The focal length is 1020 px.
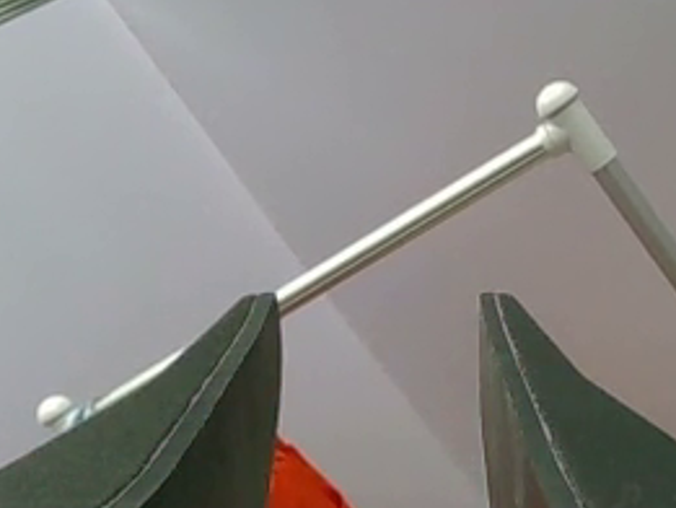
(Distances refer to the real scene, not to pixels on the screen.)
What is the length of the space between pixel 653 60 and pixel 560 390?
796 mm

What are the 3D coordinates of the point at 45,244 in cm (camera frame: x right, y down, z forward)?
(-30.7, -1.1, 110.0)

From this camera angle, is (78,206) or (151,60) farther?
(151,60)

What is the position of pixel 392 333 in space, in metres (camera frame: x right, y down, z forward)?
(0.068, 0.095, 1.248)

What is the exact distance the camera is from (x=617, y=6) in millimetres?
831

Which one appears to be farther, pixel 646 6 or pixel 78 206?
pixel 78 206

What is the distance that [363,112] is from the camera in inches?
42.43

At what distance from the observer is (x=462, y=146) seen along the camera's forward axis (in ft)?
3.34

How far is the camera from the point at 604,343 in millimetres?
1050

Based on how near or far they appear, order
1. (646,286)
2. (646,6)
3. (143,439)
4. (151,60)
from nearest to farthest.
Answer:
(143,439), (646,6), (646,286), (151,60)

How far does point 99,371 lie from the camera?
108.6 centimetres

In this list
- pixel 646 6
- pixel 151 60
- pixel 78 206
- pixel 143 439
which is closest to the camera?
pixel 143 439

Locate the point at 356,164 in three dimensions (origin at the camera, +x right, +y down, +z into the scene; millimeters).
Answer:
(21, -100, 1127)

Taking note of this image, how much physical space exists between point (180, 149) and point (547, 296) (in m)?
0.48

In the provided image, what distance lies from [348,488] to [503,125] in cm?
47.8

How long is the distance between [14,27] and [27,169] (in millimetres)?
170

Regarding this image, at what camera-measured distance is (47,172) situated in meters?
1.13

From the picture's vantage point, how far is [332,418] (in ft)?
4.00

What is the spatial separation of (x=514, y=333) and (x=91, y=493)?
5.8cm

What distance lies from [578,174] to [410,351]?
0.38m

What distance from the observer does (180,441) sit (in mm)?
94

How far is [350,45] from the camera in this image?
3.398 ft
